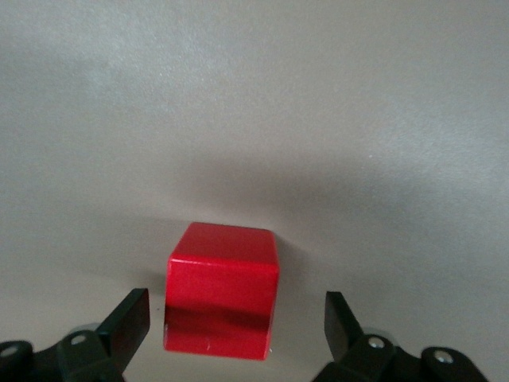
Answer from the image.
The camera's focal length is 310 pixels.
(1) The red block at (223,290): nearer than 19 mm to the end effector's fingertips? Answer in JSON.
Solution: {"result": false}
